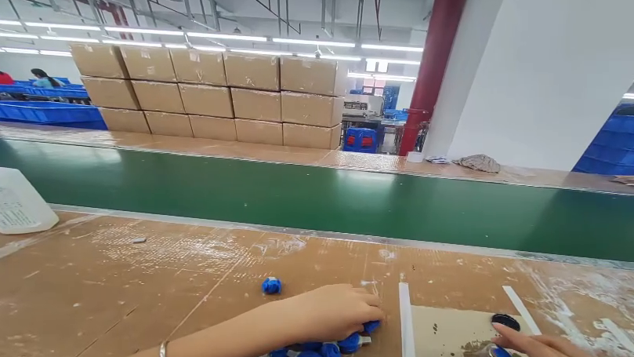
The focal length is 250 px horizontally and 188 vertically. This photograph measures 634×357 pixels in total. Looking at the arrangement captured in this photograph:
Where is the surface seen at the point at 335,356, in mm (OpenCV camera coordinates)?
(19, 263, 242)

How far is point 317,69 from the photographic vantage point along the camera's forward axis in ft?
4.85

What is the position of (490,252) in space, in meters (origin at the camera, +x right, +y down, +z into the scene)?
(0.366, 0.202, 0.454)

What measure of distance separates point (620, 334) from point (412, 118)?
1.92 meters

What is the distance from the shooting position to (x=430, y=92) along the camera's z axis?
1830 millimetres

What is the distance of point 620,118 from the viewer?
4.895ft

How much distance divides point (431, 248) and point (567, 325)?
0.25 metres

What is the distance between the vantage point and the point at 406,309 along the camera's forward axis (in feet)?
1.02

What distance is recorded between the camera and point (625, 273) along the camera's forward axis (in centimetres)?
37.4

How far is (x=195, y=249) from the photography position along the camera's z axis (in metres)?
0.48

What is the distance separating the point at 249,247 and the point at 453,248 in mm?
416

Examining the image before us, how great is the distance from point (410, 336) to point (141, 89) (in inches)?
87.12

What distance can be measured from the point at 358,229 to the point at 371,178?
1.765 ft

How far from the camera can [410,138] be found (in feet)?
6.55

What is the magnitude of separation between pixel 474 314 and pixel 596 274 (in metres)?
0.33

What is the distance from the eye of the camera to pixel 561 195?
1326 mm

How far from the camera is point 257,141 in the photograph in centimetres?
177.8

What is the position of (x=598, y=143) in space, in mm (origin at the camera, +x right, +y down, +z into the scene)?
(1910, -331, 1499)
